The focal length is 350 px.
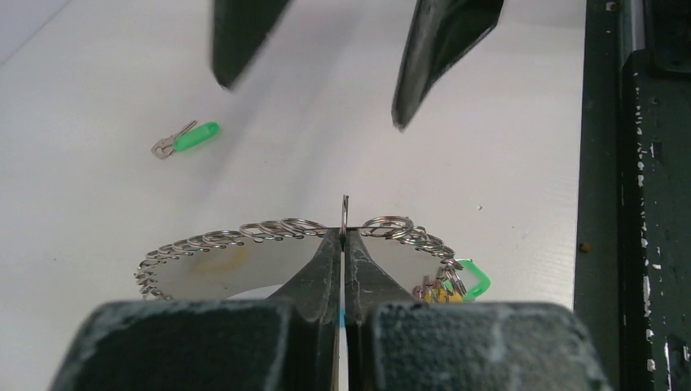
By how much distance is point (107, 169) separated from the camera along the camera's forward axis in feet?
1.151

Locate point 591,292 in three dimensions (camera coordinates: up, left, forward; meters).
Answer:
(-0.066, -0.173, 0.247)

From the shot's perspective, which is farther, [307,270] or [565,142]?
[565,142]

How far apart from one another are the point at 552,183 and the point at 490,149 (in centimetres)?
5.6

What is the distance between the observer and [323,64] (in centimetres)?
38.1

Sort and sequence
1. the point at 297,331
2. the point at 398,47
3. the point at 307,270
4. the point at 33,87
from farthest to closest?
1. the point at 33,87
2. the point at 398,47
3. the point at 307,270
4. the point at 297,331

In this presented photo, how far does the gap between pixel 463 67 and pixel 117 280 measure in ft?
1.217

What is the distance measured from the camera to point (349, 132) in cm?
33.0

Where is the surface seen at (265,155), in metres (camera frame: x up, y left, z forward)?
(0.040, 0.078, 0.330)

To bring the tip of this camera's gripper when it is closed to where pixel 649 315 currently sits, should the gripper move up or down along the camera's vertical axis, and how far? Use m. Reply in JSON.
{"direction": "down", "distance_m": 0.057}

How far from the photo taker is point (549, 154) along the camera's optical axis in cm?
28.9

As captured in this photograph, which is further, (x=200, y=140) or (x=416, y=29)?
(x=200, y=140)

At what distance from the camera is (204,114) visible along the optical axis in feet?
1.213

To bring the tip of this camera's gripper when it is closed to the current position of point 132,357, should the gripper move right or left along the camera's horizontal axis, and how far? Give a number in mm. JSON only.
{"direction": "left", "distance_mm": 17}

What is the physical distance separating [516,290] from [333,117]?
0.712 feet

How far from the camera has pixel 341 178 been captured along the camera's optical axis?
0.306 m

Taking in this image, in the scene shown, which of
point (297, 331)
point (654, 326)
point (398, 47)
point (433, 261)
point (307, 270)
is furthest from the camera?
point (398, 47)

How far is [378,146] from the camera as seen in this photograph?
0.317 meters

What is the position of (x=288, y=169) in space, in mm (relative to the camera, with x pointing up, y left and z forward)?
(26, 55, 319)

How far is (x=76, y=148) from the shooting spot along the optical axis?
0.373 metres

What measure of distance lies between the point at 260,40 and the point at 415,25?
0.069m

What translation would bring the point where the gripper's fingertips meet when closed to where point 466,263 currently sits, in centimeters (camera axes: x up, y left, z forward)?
(-3.0, -8.7, 10.4)

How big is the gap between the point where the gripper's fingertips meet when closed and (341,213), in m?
0.139

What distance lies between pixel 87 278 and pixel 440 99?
0.350 m

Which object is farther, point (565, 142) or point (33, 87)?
point (33, 87)

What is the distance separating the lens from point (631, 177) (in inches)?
10.72

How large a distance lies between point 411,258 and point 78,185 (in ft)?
1.154
